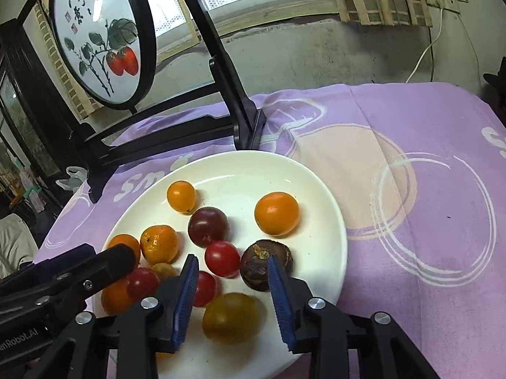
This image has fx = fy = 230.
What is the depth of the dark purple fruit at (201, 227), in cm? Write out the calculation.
True size ≈ 3.9 cm
Opposite edges: (187, 232), (227, 219)
Size in the image = √((227 - 187)² + (232 - 219)²) = 42 px
Distance = focal length · true size / size in the image = 230 · 3.9 / 42 = 21.4 cm
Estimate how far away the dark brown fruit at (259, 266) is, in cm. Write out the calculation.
True size ≈ 4.2 cm
Opposite edges: (243, 279), (287, 247)
Size in the image = √((287 - 243)² + (279 - 247)²) = 54 px
Distance = focal length · true size / size in the image = 230 · 4.2 / 54 = 17.9 cm
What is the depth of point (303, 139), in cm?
27.4
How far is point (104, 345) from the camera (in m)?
0.061
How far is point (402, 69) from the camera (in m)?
0.583
